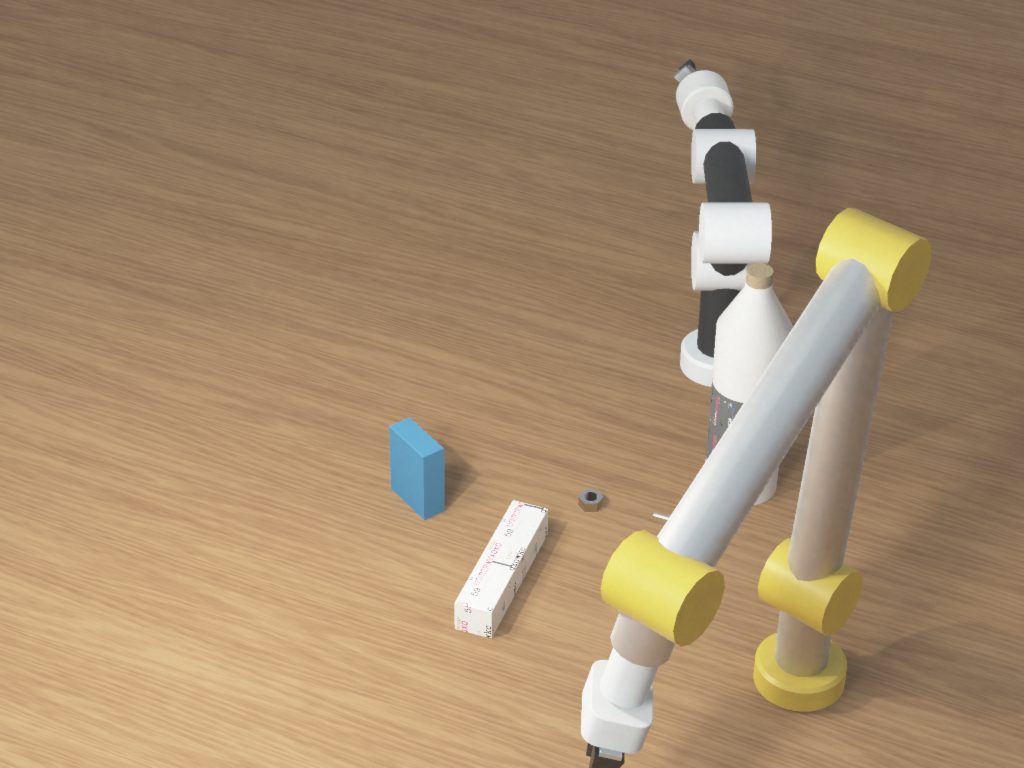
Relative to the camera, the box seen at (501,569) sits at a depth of 2.51 m.
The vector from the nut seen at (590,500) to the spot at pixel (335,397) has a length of 0.38 m.
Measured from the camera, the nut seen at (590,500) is 2.67 m away.
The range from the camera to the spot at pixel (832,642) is 2.43 m.
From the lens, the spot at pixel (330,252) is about 3.09 m away.
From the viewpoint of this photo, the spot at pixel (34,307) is 2.98 m away.
